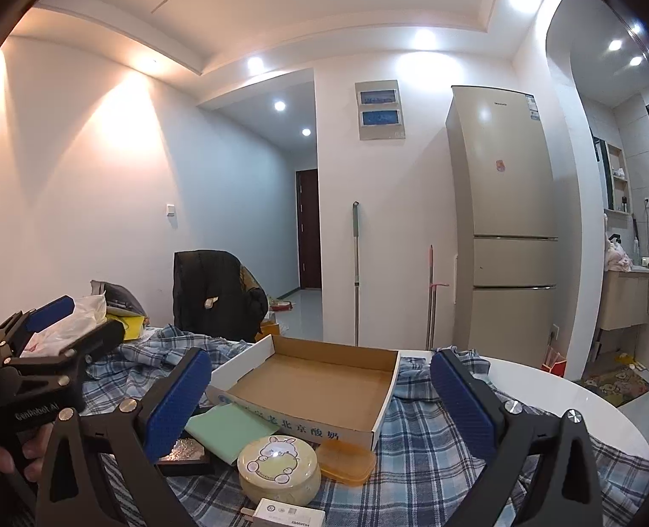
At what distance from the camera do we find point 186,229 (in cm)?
213.8

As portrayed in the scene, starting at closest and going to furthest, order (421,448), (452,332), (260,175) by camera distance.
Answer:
(421,448) → (452,332) → (260,175)

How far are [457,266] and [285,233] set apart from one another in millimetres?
3091

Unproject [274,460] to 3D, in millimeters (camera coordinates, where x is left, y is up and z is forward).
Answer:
(40, -162, 168)

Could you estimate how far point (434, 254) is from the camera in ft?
5.271

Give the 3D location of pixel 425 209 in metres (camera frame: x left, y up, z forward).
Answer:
(-0.664, 0.356, 1.601)

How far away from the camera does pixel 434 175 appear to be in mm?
1560

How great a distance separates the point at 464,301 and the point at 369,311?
2.176 ft

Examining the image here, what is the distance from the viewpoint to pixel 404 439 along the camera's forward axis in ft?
0.775

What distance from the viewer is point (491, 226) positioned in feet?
3.502

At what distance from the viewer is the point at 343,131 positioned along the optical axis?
5.614ft

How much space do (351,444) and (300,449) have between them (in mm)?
67

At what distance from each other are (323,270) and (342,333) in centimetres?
46.9

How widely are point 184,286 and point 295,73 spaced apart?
1.913 metres

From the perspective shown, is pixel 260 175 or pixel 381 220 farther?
pixel 260 175

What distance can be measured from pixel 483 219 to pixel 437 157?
676mm

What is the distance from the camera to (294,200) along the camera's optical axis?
14.904ft

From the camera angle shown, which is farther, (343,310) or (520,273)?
(343,310)

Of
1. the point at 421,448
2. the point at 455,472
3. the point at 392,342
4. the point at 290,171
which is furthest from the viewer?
the point at 290,171

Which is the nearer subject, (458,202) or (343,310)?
(458,202)

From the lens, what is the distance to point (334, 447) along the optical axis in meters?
0.219

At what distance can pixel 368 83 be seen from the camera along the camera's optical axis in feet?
5.252

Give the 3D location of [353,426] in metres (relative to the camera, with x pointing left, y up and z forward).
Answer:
(-0.036, -0.196, 0.272)
